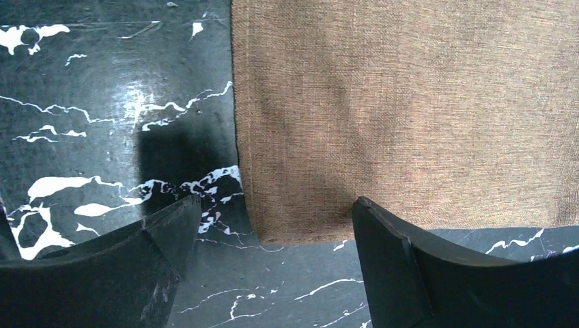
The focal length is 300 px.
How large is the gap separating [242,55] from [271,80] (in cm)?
1.8

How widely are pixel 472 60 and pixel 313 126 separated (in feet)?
0.32

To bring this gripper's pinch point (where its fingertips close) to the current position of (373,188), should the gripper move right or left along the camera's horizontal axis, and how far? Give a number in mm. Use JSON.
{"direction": "right", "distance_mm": 53}

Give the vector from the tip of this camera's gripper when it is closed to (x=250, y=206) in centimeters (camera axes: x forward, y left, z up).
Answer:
(0.7, 1.3, -0.3)

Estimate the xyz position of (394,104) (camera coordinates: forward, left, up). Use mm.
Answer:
(155, -55, 33)

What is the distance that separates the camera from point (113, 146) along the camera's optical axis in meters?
0.14

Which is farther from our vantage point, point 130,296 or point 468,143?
point 468,143

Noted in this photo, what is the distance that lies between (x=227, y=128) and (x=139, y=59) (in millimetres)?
49

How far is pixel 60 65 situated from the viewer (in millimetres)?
126

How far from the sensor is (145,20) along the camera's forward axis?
12.9 cm

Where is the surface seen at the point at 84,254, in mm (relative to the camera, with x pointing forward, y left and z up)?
(75, 53, -22)

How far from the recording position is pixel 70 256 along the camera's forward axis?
7.3 cm

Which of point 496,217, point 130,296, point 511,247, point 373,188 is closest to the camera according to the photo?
point 130,296

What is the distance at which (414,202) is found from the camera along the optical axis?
0.539 ft

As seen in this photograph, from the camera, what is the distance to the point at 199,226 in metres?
0.15

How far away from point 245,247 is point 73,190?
8.9 centimetres

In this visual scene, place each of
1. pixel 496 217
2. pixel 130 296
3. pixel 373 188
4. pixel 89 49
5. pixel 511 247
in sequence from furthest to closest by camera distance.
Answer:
pixel 511 247 → pixel 496 217 → pixel 373 188 → pixel 89 49 → pixel 130 296

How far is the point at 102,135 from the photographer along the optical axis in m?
0.14

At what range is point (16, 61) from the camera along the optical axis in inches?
4.81

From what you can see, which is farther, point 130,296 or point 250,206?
point 250,206

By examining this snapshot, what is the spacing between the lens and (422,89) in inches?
6.20

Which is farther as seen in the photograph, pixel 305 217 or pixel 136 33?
pixel 305 217

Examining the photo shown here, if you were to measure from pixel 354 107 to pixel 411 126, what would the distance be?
3.4 centimetres

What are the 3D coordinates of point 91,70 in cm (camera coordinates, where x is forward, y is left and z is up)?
(12.9, 8.8, 4.2)

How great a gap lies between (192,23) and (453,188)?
16.1 centimetres

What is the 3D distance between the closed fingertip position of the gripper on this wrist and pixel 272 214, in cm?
1.1

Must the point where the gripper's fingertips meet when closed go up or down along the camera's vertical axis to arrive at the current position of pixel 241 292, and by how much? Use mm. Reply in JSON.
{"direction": "down", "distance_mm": 56}
